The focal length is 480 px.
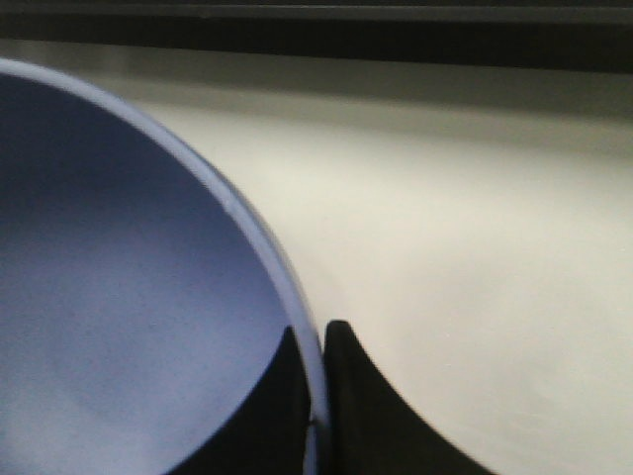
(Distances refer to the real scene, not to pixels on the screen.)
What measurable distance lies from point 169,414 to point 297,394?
8.4 centimetres

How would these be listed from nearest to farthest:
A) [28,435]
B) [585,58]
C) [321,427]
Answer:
[321,427], [28,435], [585,58]

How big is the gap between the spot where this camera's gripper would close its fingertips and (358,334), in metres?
0.277

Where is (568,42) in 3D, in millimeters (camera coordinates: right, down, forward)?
(119, -89, 235)

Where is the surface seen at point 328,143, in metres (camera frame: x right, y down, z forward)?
(0.006, -0.061, 0.352)

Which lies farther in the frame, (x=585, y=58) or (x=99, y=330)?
(x=585, y=58)

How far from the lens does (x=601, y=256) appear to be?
0.299 metres

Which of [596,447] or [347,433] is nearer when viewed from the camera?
[347,433]

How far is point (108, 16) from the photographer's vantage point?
1.019ft

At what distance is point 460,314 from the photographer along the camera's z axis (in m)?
0.347

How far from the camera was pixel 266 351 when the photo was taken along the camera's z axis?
14.3cm

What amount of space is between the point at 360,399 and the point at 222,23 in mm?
268

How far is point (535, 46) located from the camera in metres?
0.242

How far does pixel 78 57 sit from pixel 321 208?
25.6 centimetres

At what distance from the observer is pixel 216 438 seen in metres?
0.070

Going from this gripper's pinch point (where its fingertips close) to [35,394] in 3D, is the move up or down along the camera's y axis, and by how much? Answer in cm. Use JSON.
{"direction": "down", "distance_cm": 1.9}

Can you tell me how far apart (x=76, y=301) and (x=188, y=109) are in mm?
275

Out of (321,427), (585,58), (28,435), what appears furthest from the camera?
(585,58)

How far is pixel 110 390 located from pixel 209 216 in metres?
0.063

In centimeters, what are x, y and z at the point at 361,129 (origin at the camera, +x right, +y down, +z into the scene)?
(2.9, -6.9, 33.9)

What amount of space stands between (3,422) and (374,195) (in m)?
0.256

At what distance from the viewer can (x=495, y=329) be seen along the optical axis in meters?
0.339

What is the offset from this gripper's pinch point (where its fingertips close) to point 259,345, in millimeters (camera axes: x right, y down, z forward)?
(-19, 3, 26)

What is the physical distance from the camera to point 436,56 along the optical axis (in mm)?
269

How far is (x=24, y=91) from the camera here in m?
0.118

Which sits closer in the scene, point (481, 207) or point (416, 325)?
point (481, 207)

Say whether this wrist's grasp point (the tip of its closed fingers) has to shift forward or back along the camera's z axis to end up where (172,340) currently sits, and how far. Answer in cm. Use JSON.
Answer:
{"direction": "forward", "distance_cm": 3.1}
